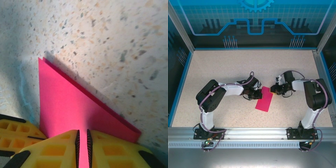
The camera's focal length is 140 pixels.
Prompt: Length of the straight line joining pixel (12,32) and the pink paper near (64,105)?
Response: 4.5 inches

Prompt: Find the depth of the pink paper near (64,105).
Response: 4.4 inches

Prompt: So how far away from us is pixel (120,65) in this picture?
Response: 2.7 inches

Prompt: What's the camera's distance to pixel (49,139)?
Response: 2.9 inches

